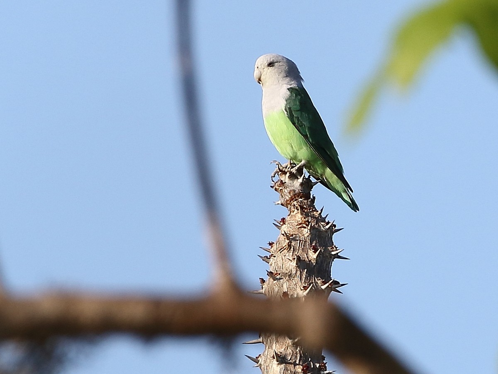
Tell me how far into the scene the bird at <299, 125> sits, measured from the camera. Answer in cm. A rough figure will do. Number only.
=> 78
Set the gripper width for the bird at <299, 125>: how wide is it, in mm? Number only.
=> 41
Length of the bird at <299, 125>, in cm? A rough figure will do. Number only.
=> 14
